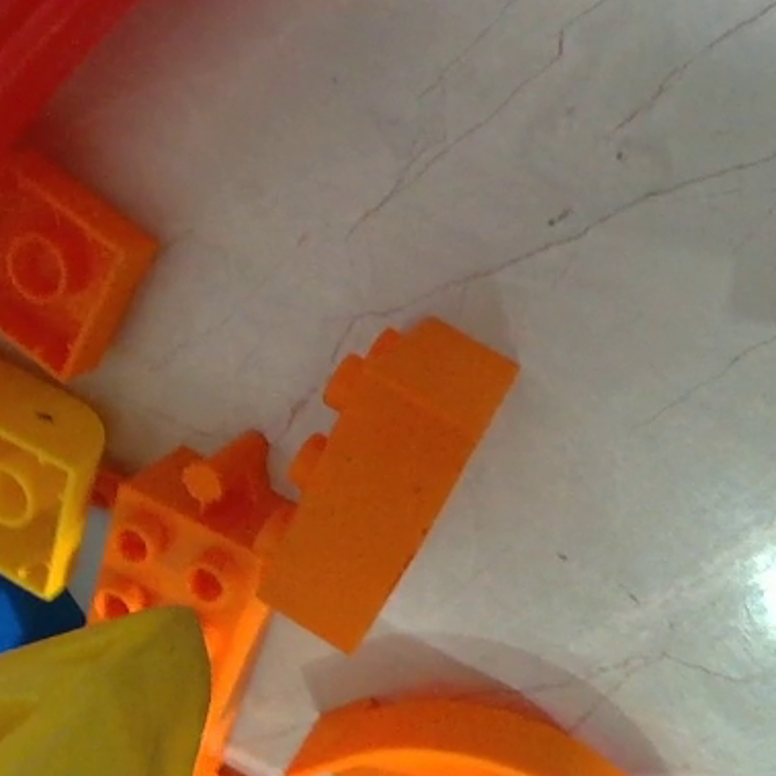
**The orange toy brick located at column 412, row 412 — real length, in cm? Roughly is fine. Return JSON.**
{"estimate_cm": 6}

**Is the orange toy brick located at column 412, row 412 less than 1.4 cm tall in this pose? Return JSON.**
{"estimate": false}

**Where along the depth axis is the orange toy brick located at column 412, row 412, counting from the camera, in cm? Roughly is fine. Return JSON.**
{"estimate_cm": 12}

